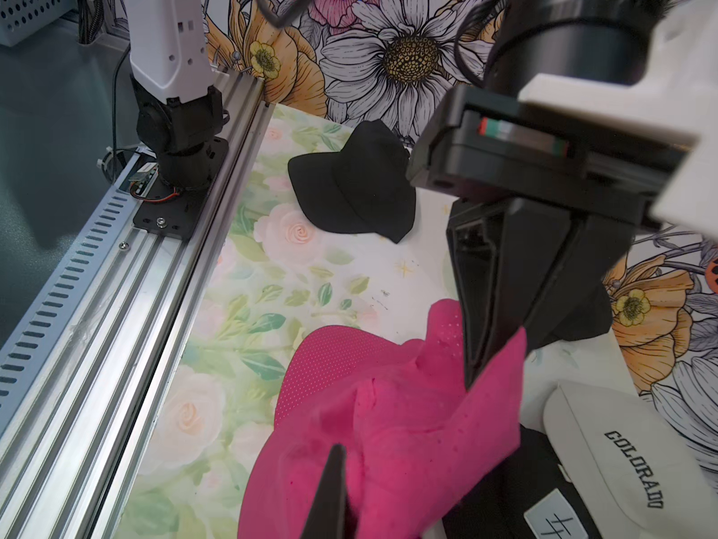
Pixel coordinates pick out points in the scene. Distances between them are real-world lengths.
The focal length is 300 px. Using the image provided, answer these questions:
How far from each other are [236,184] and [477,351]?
45.0 cm

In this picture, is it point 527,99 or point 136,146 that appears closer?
point 527,99

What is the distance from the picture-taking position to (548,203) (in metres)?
0.11

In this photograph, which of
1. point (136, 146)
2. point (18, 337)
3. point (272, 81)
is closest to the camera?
point (18, 337)

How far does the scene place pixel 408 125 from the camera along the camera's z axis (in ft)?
2.24

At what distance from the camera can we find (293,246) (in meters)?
0.45

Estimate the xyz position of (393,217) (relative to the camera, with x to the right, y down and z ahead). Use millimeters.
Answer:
(56, -77, 494)

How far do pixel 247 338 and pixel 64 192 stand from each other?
300 millimetres

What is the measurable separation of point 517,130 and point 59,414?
41.9cm

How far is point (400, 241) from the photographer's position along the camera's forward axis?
517 mm

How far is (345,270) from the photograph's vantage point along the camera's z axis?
0.46 m

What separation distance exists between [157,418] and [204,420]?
4.4 cm

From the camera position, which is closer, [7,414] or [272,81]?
[7,414]

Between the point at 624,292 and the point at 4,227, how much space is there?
3.043ft

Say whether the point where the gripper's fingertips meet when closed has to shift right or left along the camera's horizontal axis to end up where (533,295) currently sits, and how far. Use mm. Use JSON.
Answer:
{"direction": "right", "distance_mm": 71}

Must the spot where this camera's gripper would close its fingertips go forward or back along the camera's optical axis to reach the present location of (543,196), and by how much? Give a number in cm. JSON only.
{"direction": "forward", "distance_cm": 1.8}

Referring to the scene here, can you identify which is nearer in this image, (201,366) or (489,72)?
(489,72)

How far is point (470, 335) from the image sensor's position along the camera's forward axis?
5.58 inches

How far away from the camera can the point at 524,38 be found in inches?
4.84

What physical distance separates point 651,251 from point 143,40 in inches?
30.23

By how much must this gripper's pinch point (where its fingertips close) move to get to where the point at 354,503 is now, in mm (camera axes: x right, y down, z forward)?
(-1, -6, -28)

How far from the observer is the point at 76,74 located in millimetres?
493

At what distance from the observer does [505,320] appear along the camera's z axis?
127 millimetres

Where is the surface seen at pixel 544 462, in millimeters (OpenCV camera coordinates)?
(213, 208, 340)

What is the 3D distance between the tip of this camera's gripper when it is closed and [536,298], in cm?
9.0

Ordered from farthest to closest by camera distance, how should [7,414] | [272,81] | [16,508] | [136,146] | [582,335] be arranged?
1. [272,81]
2. [582,335]
3. [136,146]
4. [7,414]
5. [16,508]

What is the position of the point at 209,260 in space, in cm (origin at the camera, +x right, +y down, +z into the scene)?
(-20.0, -1.0, 40.1)
